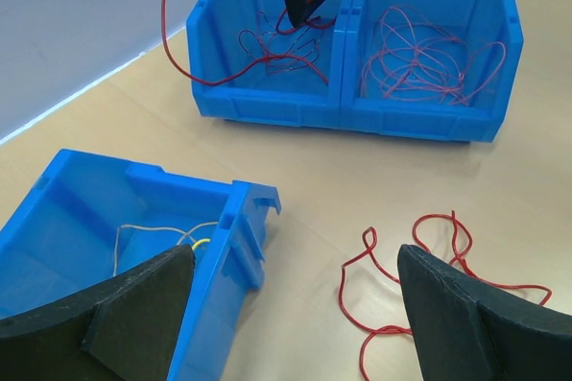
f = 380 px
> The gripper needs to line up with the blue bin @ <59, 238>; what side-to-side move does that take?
left by 183 mm
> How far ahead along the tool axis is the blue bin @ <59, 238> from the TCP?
approx. 79 mm
